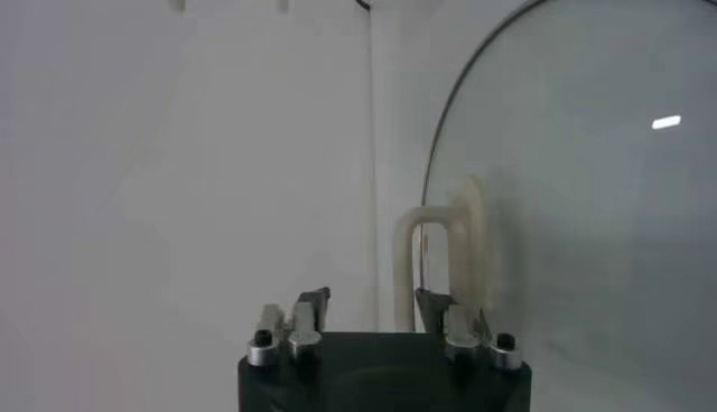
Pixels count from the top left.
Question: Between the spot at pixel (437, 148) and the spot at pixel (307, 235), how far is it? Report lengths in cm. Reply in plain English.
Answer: ~27.9 centimeters

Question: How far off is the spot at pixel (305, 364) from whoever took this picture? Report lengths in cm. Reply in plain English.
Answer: It's about 15.0 centimeters away.

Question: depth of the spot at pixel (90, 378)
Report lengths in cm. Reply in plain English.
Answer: About 49.4 centimeters.

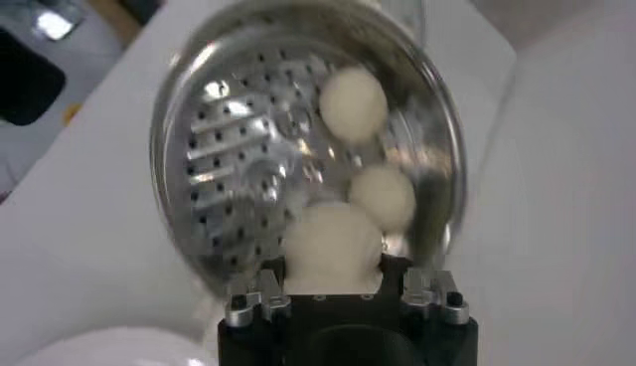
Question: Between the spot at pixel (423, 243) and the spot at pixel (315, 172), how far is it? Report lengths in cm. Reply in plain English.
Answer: ~13.2 centimeters

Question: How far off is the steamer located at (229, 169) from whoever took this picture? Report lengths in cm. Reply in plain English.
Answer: It's about 31.2 centimeters away.

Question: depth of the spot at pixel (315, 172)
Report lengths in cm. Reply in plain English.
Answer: About 34.7 centimeters.

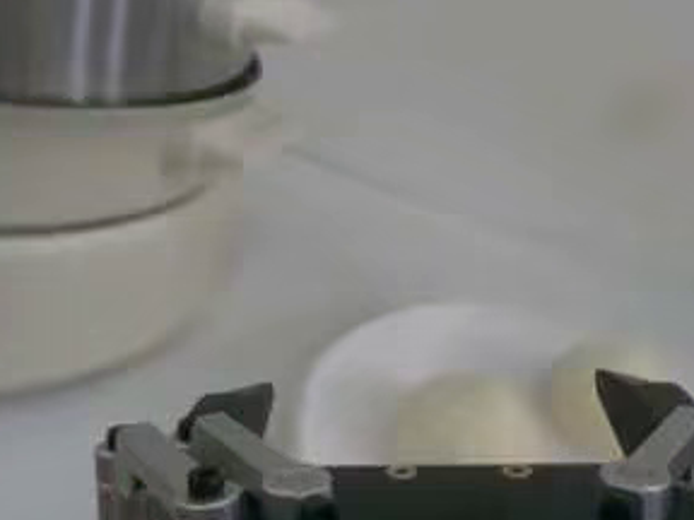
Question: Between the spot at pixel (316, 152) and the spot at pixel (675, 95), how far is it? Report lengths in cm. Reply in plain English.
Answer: ~31.1 centimeters

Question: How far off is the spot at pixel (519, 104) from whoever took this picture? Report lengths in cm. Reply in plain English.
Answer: It's about 64.5 centimeters away.

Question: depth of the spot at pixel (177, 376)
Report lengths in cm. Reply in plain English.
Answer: About 41.3 centimeters.

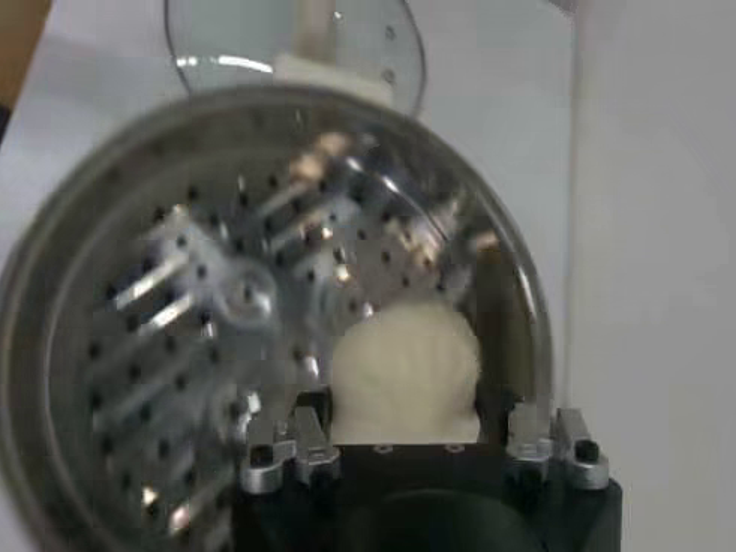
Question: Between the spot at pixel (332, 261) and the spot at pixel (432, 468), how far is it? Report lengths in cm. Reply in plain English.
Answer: ~21.2 centimeters

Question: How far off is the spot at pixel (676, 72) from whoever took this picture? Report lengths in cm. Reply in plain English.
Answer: It's about 51.7 centimeters away.

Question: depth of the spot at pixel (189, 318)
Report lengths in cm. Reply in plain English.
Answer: About 30.9 centimeters.

